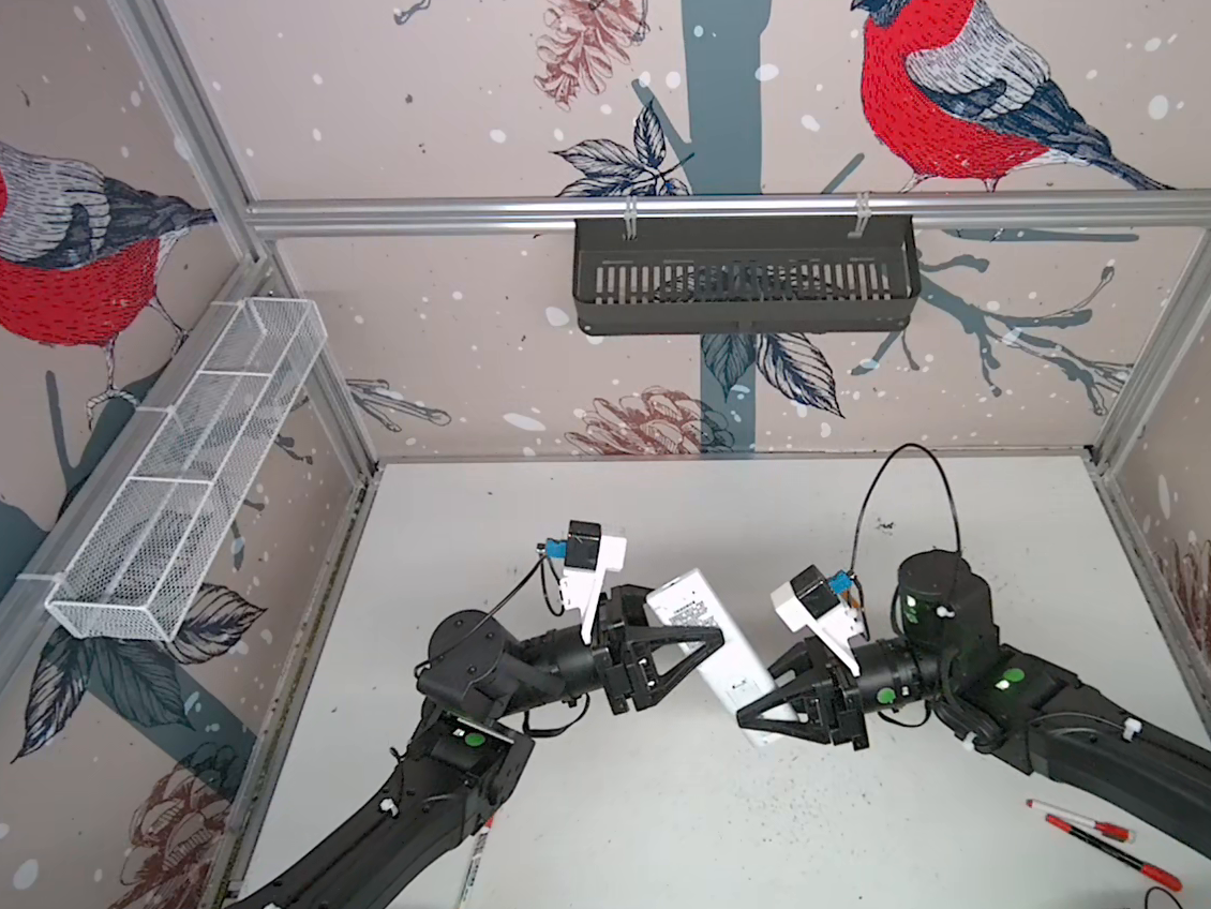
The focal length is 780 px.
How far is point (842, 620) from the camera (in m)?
0.640
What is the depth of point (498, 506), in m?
1.206
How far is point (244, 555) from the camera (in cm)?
99.4
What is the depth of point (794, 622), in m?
0.630
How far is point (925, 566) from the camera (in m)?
0.634
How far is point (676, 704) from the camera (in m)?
0.624
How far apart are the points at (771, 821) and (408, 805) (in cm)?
46.0
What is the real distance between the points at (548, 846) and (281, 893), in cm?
43.1
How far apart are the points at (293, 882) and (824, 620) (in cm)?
40.8
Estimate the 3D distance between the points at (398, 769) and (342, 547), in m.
0.740
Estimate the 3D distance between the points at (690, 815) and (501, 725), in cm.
35.4
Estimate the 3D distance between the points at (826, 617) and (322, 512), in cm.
90.8
